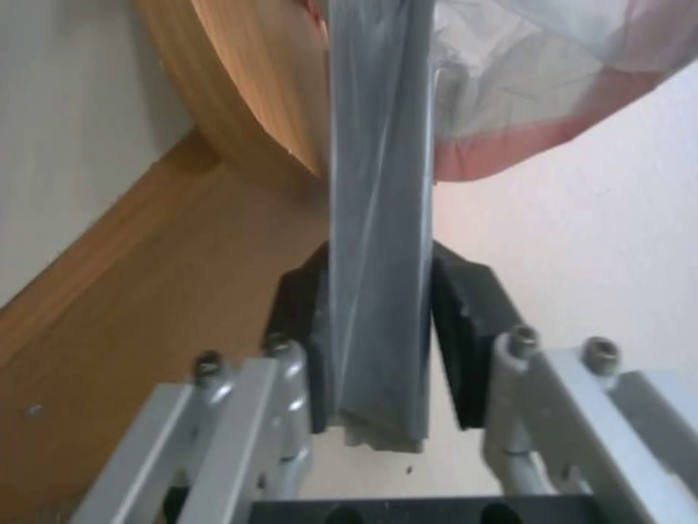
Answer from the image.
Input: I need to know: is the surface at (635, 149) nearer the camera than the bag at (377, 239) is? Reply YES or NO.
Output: NO.
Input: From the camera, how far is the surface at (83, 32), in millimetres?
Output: 117 millimetres or so.
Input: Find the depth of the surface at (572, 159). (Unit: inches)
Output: Around 13.6 inches.
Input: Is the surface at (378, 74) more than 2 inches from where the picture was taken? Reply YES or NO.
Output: YES.
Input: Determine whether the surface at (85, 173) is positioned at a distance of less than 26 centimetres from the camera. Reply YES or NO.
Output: YES.
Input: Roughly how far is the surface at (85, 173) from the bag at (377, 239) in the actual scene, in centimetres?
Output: Best guess: 9.6 centimetres.
